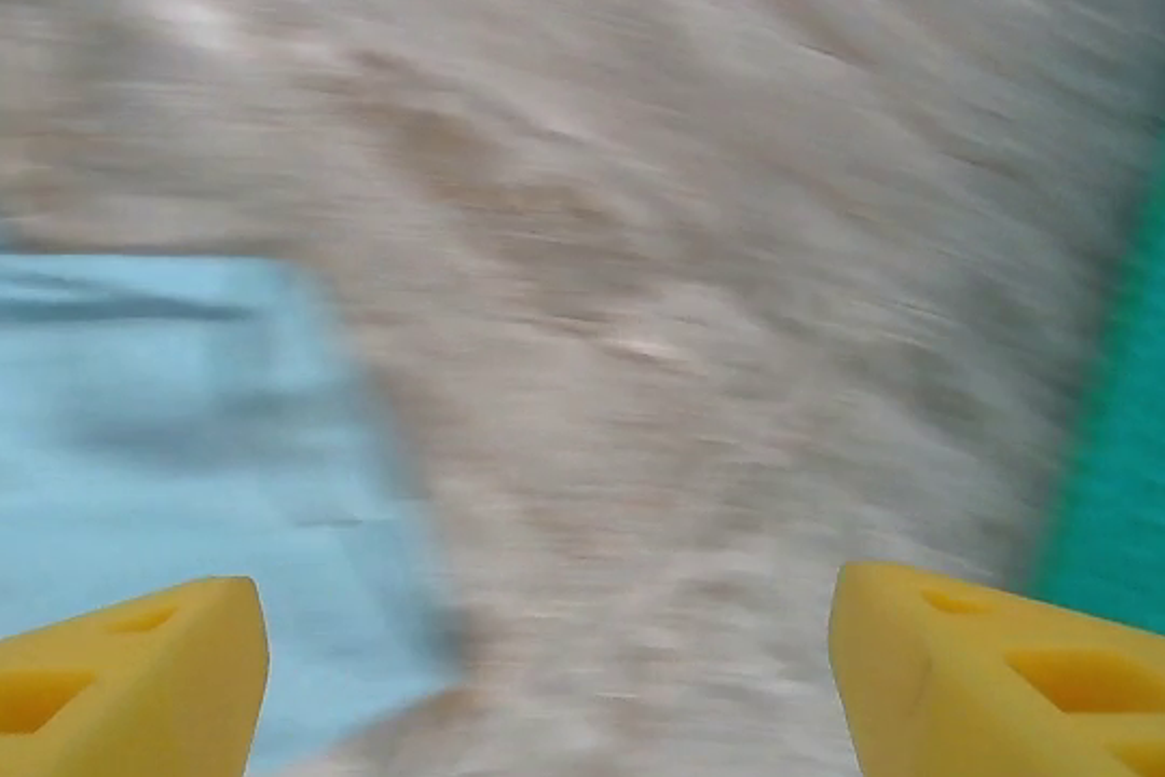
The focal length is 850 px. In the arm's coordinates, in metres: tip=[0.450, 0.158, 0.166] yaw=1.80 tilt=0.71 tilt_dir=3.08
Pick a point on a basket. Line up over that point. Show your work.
Basket: pixel (1161, 419)
Going straight down, the gripper lands at: (420, 539)
Offset right in the image ≈ 0.216 m
Offset up in the image ≈ 0.029 m
Image right, in the arm's axes = (cos(yaw), sin(yaw)) = (cos(1.80), sin(1.80)) = (-0.227, 0.974)
Image up, in the arm's axes = (-sin(yaw), cos(yaw)) = (-0.974, -0.227)
Move = offset right × image right + offset up × image up = 0.216 × (-0.227, 0.974) + 0.029 × (-0.974, -0.227) = (-0.077, 0.204) m
Goal = tip + move = (0.450, 0.158) + (-0.077, 0.204) = (0.373, 0.362) m
Length of the move = √((-0.077)² + 0.204²) = 0.218 m
Already lined up (within 0.02 m)? 0.218 ≥ 0.02, so no
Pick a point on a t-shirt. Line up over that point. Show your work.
T-shirt: pixel (83, 419)
Going straight down, the gripper lands at: (420, 539)
Offset right in the image ≈ -0.087 m
Offset up in the image ≈ 0.033 m
Image right, in the arm's axes = (cos(yaw), sin(yaw)) = (cos(1.80), sin(1.80)) = (-0.227, 0.974)
Image up, in the arm's axes = (-sin(yaw), cos(yaw)) = (-0.974, -0.227)
Move = offset right × image right + offset up × image up = -0.087 × (-0.227, 0.974) + 0.033 × (-0.974, -0.227) = (-0.012, -0.092) m
Goal = tip + move = (0.450, 0.158) + (-0.012, -0.092) = (0.438, 0.066) m
Length of the move = √((-0.012)² + (-0.092)²) = 0.093 m
Already lined up (within 0.02 m)? 0.093 ≥ 0.02, so no
